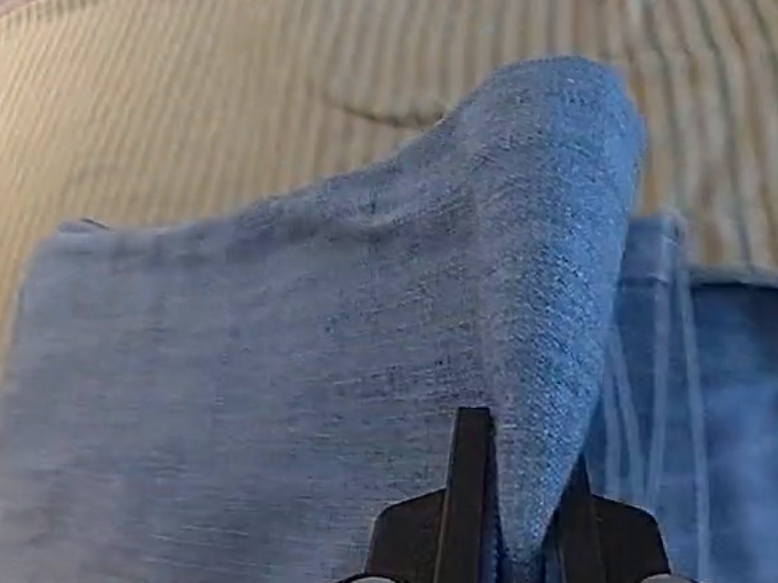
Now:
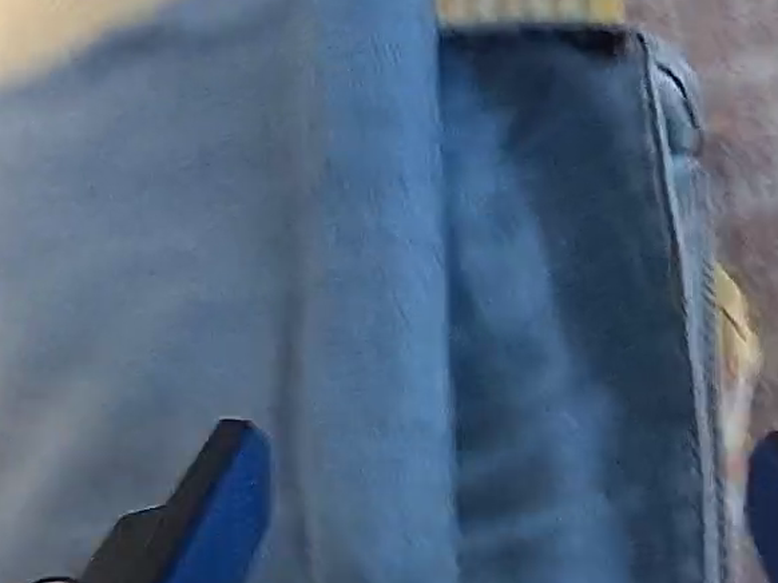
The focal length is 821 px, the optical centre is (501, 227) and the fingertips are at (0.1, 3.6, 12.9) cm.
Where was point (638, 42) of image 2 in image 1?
out of view
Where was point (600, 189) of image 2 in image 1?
out of view
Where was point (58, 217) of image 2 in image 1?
[198, 409]
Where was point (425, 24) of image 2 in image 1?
[669, 248]
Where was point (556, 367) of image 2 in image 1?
out of view
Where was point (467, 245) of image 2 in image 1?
[736, 504]
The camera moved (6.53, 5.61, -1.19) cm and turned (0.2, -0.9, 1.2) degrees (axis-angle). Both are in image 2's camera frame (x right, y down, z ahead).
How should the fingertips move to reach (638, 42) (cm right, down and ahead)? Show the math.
Same point in image 1: out of view, so can't triangulate
Depth by eye ≈ 17.8 cm
Right of the camera ≈ 3.1 cm
Down from the camera ≈ -4.1 cm
From the fingertips = (right, down, depth) - fingertips = (3.1, -4.1, 17.8) - (0.1, 3.6, 12.9) = (3.0, -7.7, 4.9) cm
Is that point where the fingertips would close? no
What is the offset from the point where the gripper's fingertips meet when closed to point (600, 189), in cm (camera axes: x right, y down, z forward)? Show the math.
Same point in image 1: out of view, so can't triangulate
Depth by eye ≈ 17.8 cm
Right of the camera = (x - centre x) * depth / focal length = (600 - 501) * 17.8 / 821 = 2.1 cm
Down from the camera = (y - centre y) * depth / focal length = (189 - 227) * 17.8 / 821 = -0.8 cm
From the fingertips = (right, down, depth) - fingertips = (2.1, -0.8, 17.8) - (0.1, 3.6, 12.9) = (2.0, -4.4, 4.9) cm
Is that point where the fingertips would close? no
